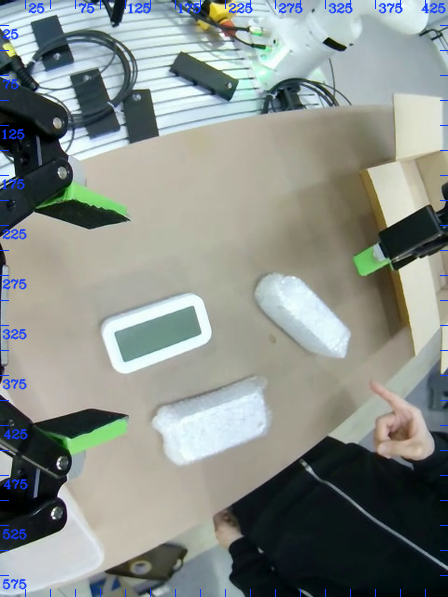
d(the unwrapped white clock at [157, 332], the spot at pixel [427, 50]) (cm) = 420
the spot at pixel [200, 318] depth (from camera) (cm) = 44
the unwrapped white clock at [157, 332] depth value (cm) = 42
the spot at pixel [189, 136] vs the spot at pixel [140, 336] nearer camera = spot at pixel [140, 336]
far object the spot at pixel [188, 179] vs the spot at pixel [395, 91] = spot at pixel [395, 91]
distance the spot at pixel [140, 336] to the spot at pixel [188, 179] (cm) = 24
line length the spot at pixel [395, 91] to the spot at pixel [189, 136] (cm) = 262
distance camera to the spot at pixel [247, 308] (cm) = 52
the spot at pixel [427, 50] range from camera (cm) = 246
